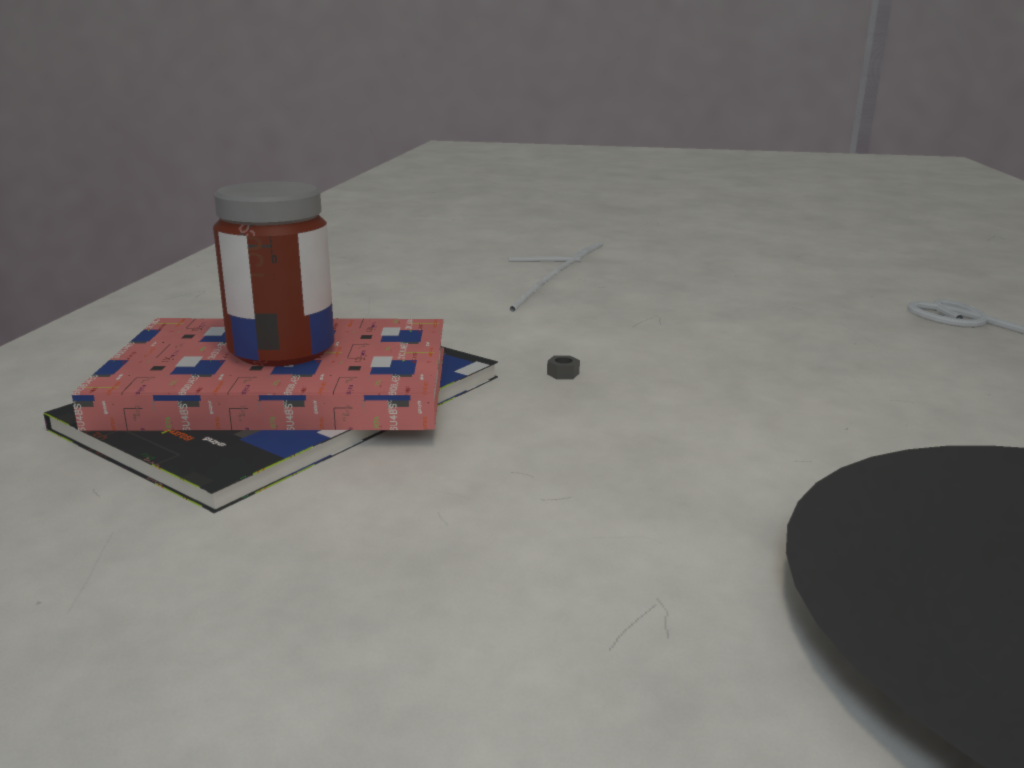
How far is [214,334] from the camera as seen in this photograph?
55.9cm

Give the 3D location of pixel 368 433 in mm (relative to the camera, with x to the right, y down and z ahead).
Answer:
(-81, 28, 497)

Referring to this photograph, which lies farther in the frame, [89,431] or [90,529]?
[89,431]

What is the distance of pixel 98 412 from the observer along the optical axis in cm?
47.1

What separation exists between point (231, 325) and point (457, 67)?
2.494 m

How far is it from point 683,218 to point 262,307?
0.729 m

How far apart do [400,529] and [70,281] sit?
2942 millimetres

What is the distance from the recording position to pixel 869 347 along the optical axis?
2.145 ft

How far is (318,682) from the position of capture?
311 mm

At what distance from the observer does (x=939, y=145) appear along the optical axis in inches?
118.93

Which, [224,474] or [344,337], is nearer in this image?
[224,474]

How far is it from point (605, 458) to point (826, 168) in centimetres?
124.4

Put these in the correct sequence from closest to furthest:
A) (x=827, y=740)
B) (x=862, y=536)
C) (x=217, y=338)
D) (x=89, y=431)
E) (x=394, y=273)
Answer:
(x=827, y=740) < (x=862, y=536) < (x=89, y=431) < (x=217, y=338) < (x=394, y=273)

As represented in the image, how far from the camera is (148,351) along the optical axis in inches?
20.80

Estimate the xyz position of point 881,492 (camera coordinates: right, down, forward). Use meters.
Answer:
(0.174, 0.051, 0.414)

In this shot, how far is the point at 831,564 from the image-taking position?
0.356 m

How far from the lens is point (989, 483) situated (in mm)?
428
